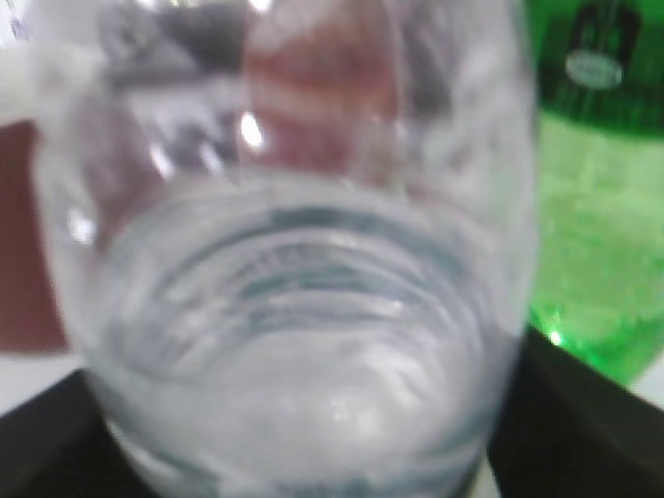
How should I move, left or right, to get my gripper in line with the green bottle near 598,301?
I'm going with right.
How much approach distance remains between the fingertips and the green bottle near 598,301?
13 mm more.
